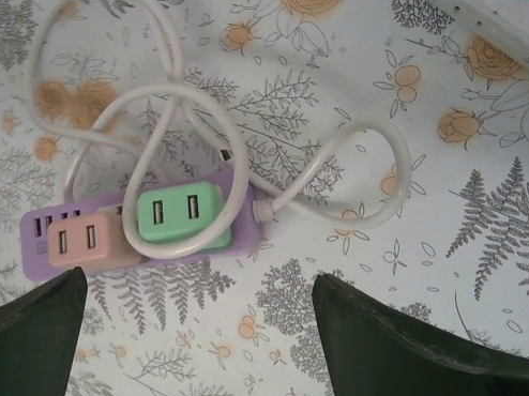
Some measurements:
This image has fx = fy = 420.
Scanning the image from right to left, is the teal plug at pixel [174, 213] passed before the pink plug at pixel [90, 242]?
(A) yes
(B) no
A

Would pulling the teal plug at pixel [174, 213] toward the pink plug at pixel [90, 242] mean dragging it to the right in the image?
(A) yes
(B) no
B

